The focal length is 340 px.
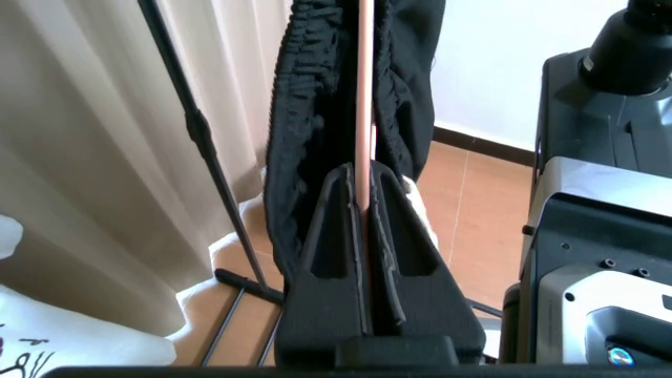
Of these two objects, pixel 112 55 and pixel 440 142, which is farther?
pixel 440 142

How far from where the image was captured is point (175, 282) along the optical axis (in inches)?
42.59

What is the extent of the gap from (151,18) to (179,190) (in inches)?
22.97

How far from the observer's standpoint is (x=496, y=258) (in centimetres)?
136.6

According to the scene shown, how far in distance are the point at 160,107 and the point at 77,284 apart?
0.377 metres

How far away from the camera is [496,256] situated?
1.373 m

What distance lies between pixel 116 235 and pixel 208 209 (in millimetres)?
337

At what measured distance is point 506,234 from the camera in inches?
56.26

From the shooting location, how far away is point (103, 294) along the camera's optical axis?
711 mm

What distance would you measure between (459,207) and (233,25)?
1149mm

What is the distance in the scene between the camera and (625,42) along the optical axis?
389mm

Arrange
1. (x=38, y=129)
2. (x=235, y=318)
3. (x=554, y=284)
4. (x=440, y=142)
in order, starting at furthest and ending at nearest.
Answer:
(x=440, y=142)
(x=235, y=318)
(x=38, y=129)
(x=554, y=284)

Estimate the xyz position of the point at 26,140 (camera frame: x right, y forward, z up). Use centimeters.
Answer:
(-44.0, 49.3, 7.3)

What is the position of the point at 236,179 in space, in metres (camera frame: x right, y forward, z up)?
(-0.329, 1.198, 0.040)

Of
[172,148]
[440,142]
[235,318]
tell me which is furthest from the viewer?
[440,142]

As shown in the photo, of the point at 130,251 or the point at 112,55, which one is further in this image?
the point at 130,251

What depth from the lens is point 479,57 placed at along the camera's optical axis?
1.330 metres

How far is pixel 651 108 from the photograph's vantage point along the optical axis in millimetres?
403

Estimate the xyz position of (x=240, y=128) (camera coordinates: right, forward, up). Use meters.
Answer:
(-0.288, 1.096, 0.198)

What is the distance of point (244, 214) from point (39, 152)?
34.44 inches

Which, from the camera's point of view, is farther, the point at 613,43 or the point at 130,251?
the point at 130,251

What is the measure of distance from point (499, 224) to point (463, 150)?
42.2 centimetres

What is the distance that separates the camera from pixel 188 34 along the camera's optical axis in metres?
0.725
